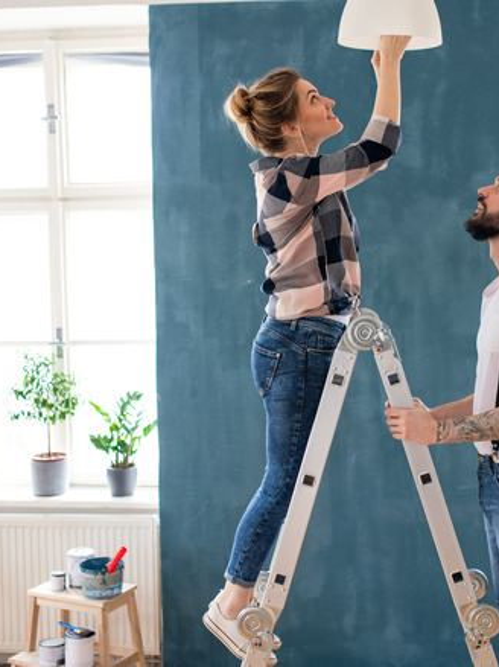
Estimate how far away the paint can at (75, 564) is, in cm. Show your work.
Edges: (79, 546), (79, 588)
True size ≈ 16.0 cm
Apparent size = 588 − 546 = 42 px
Focal length ≈ 910 px
Depth = focal length × true size ÷ apparent size = 910 × 16.0 ÷ 42 = 346.7 cm
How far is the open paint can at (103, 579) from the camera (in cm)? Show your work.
Edges: (80, 578), (123, 578)
True size ≈ 16.0 cm
Apparent size = 123 − 80 = 43 px
Depth = focal length × true size ÷ apparent size = 910 × 16.0 ÷ 43 = 338.6 cm
